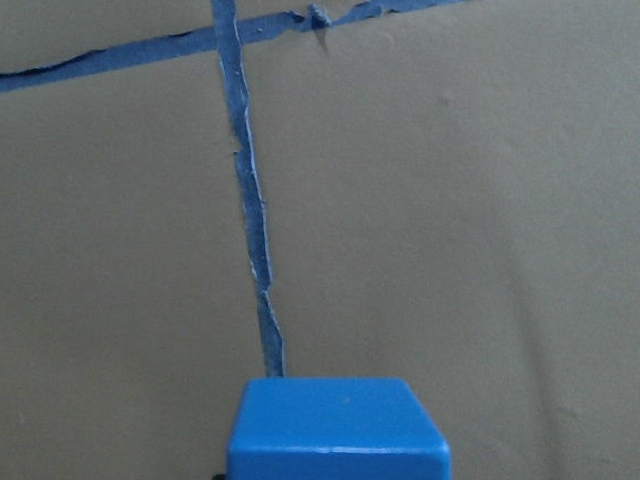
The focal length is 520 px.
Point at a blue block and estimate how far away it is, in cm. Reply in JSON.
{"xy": [308, 435], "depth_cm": 10.3}
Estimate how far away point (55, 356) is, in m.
0.215
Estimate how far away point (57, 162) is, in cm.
21.6
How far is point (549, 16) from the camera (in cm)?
19.5
